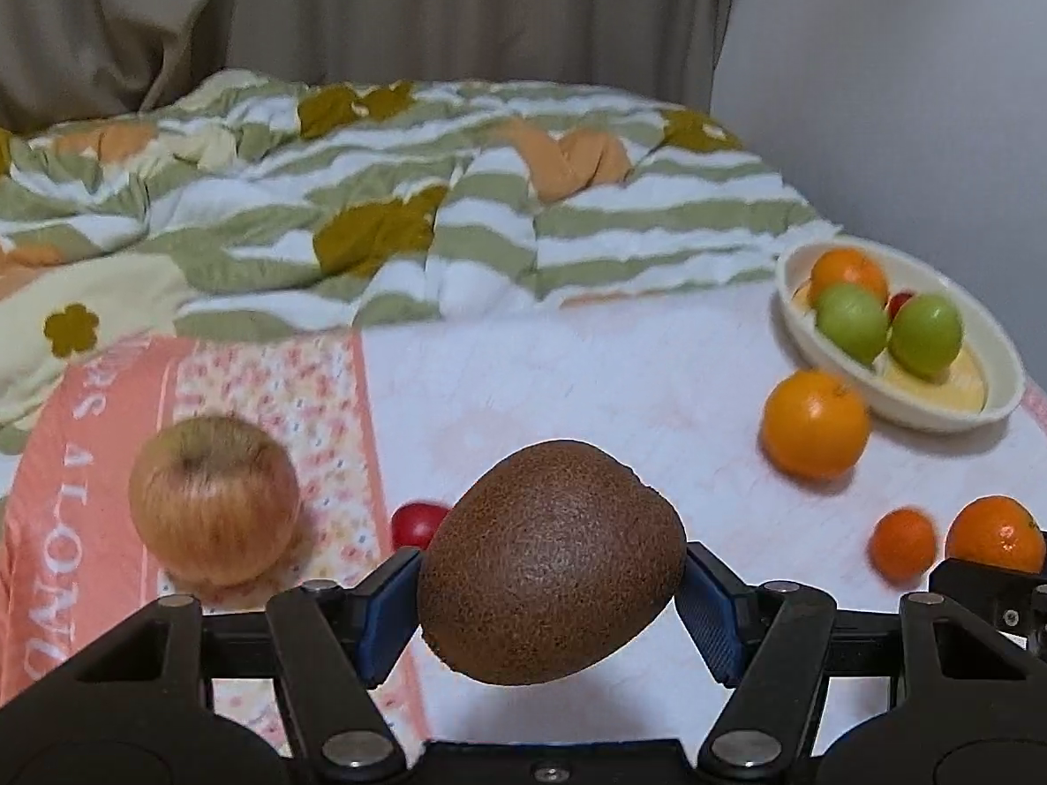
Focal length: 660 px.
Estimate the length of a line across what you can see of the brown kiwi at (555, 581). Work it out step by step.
Actual span ~ 4.6 cm
Endpoints: (464, 497), (623, 644)
Span in pixels = sqrt((623 - 464)**2 + (644 - 497)**2) = 217 px
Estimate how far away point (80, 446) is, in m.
0.272
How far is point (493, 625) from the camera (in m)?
0.124
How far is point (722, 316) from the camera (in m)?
0.429
